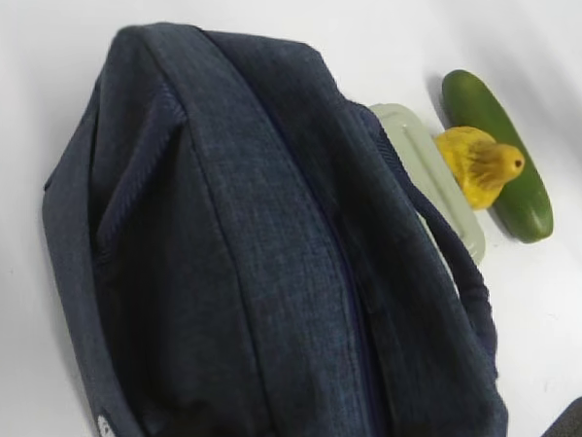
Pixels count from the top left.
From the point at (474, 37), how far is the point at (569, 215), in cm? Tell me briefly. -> About 21.7 centimetres, straight-line.
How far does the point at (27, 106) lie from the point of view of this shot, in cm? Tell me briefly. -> Its depth is about 31.7 centimetres.
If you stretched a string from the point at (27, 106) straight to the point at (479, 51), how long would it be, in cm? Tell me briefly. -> ~44.6 centimetres
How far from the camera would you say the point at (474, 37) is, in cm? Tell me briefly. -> The camera is 52.4 centimetres from the point at (474, 37).
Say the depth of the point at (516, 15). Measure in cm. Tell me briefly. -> It's 55.9 centimetres away.
